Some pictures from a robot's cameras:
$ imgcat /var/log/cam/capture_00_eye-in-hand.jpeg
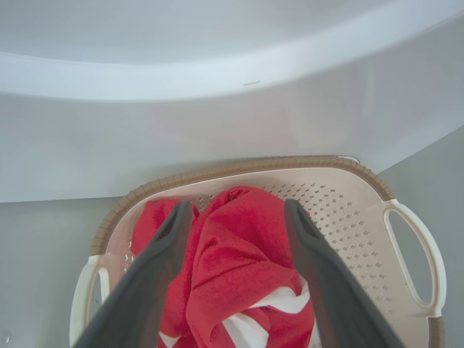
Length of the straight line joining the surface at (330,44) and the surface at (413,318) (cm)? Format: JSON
{"result_cm": 24.0}
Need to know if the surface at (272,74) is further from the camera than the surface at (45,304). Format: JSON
{"result": false}
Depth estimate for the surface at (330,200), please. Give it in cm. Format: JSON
{"result_cm": 27.7}
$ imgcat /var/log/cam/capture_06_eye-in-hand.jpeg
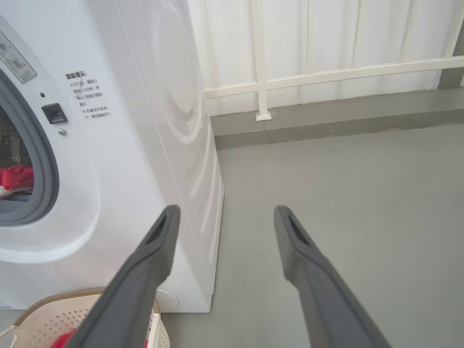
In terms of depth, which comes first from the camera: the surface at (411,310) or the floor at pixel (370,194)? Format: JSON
{"result": "surface at (411,310)"}
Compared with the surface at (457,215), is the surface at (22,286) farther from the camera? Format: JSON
{"result": false}
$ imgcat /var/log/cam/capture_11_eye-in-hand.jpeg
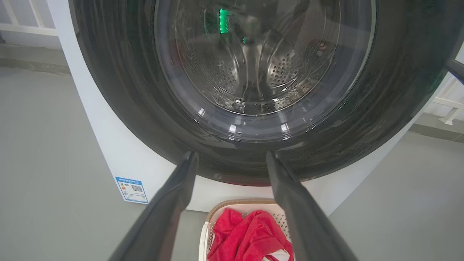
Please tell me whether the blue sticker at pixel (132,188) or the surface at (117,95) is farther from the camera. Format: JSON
{"result": "blue sticker at pixel (132,188)"}
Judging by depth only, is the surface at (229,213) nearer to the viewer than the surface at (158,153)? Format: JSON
{"result": false}
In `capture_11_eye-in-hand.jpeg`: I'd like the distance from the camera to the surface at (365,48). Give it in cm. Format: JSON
{"result_cm": 23.7}
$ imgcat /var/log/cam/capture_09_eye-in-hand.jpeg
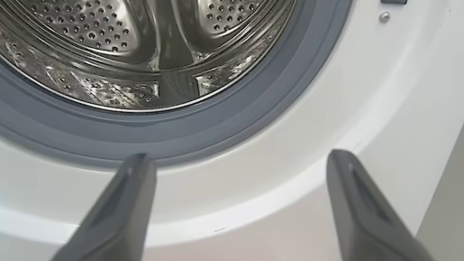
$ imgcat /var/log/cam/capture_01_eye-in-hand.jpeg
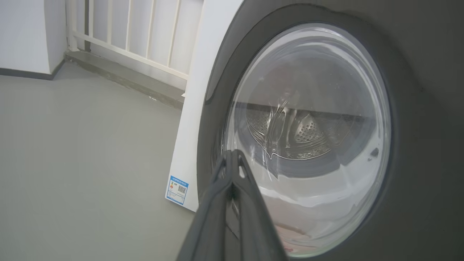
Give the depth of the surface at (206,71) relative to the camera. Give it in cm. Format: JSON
{"result_cm": 42.8}
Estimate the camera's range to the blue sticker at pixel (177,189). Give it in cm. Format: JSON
{"result_cm": 60.2}
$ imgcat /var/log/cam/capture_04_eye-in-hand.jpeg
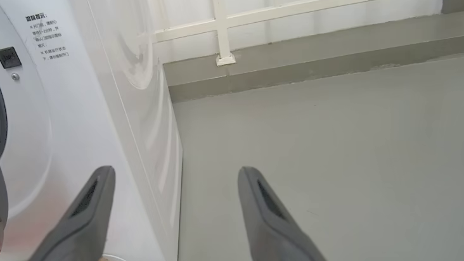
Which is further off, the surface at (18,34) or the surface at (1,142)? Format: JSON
{"result": "surface at (1,142)"}
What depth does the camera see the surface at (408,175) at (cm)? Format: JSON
{"result_cm": 75.1}
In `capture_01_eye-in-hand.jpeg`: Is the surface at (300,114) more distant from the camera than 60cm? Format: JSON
{"result": false}
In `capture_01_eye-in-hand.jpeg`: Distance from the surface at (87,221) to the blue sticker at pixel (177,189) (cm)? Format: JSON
{"result_cm": 26.8}
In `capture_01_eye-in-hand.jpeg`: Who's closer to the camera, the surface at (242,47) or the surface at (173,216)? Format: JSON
{"result": "surface at (242,47)"}
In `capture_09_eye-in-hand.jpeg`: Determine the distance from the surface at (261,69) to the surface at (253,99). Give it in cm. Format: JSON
{"result_cm": 3.1}
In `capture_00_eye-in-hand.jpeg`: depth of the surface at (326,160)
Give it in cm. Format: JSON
{"result_cm": 25.9}
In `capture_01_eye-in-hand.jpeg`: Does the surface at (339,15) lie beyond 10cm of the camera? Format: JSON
{"result": true}
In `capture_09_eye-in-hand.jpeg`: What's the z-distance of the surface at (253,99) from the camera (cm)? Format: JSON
{"result_cm": 38.3}
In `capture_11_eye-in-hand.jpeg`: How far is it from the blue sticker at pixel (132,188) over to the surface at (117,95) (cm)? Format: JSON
{"result_cm": 32.3}
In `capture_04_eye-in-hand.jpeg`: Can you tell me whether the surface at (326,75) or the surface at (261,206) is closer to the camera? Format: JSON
{"result": "surface at (261,206)"}
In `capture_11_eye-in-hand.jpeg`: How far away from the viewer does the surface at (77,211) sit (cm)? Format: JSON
{"result_cm": 49.5}
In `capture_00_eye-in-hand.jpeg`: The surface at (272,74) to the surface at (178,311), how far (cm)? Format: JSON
{"result_cm": 20.5}
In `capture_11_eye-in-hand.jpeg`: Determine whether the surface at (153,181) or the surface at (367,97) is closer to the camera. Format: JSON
{"result": "surface at (367,97)"}
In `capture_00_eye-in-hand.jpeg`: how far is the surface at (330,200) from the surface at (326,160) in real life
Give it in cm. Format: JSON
{"result_cm": 5.0}
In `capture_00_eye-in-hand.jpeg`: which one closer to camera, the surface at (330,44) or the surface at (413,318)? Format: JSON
{"result": "surface at (330,44)"}
